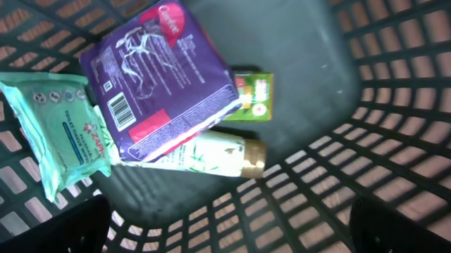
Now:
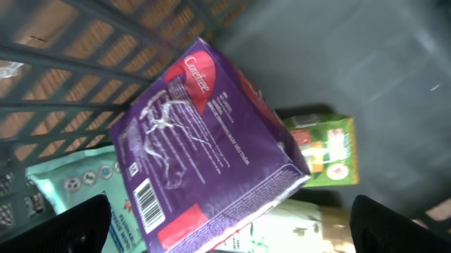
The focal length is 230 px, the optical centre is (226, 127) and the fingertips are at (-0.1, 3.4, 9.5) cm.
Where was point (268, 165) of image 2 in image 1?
[217, 84]
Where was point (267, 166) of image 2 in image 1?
[216, 84]
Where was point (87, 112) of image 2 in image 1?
[67, 31]
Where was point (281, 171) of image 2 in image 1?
[224, 89]
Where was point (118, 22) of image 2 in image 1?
out of view
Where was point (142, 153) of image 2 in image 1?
[117, 73]
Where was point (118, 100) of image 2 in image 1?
[93, 30]
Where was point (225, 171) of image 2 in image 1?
[187, 87]
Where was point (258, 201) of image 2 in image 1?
[207, 110]
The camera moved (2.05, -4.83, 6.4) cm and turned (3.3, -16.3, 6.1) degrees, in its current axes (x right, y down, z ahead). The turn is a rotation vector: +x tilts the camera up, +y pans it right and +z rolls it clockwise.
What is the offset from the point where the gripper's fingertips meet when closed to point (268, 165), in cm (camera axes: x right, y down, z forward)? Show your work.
Match in image 1: (217, 84)
Lens distortion: small
With the camera's turn undone = (217, 84) rotated by (-3.3, 16.3, -6.1) degrees = (279, 94)
Disparity in y = 94 - 165 = -71 px
Pixels from centre = 94 - 127 = -33 px
Depth = (focal length * move down - pixels from centre * move ahead) / disparity = (230 * (-4.83) - (-33) * 6.4) / (-71) = (-1110.9 - (-211.2)) / (-71) = -899.7 / (-71) = 12.7 cm
Right of the camera = (x - centre x) * depth / focal length = (268 - 226) * 12.7 / 230 = 2.3 cm
Down from the camera = (y - centre y) * depth / focal length = (165 - 127) * 12.7 / 230 = 2.1 cm
Offset = (right, down, depth) - fingertips = (2.3, 2.1, 12.7) - (-0.1, 3.4, 9.5) = (2.4, -1.3, 3.2) cm
If I closed now, would that point be between the fingertips? no
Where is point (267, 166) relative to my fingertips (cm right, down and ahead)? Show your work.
Match in image 1: (216, 84)
Lens distortion: small
With the camera's turn undone = (216, 84) rotated by (-3.3, 16.3, -6.1) degrees = (278, 94)
Disparity in y = 94 - 166 = -72 px
Pixels from centre = 94 - 127 = -33 px
Depth = (focal length * move down - pixels from centre * move ahead) / disparity = (230 * (-4.83) - (-33) * 6.4) / (-72) = (-1110.9 - (-211.2)) / (-72) = -899.7 / (-72) = 12.5 cm
Right of the camera = (x - centre x) * depth / focal length = (267 - 226) * 12.5 / 230 = 2.2 cm
Down from the camera = (y - centre y) * depth / focal length = (166 - 127) * 12.5 / 230 = 2.1 cm
Offset = (right, down, depth) - fingertips = (2.2, 2.1, 12.5) - (-0.1, 3.4, 9.5) = (2.3, -1.3, 3.0) cm
If I closed now, would that point be between the fingertips? no
